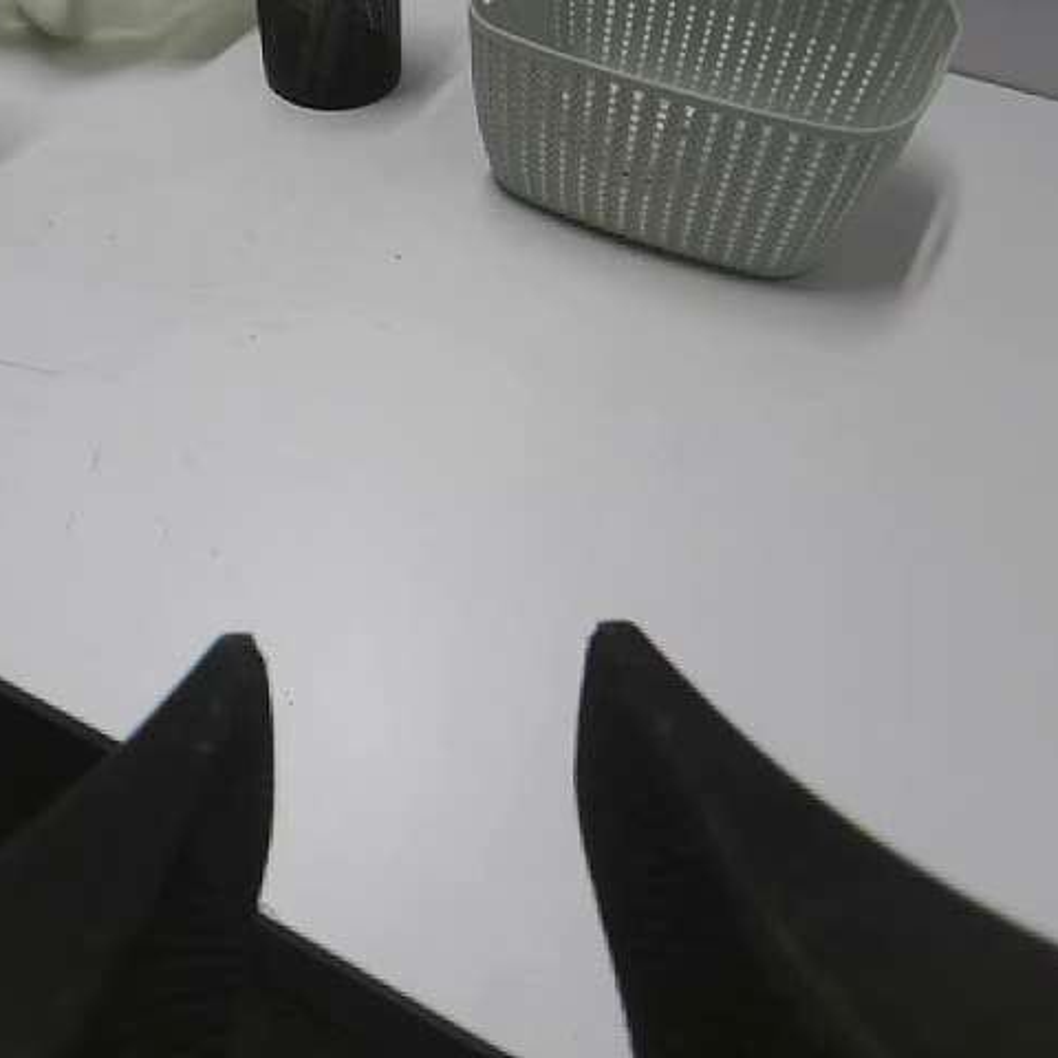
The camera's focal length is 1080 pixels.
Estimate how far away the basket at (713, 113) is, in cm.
48.9
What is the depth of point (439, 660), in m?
0.385
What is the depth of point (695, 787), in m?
0.086
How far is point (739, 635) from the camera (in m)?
0.393
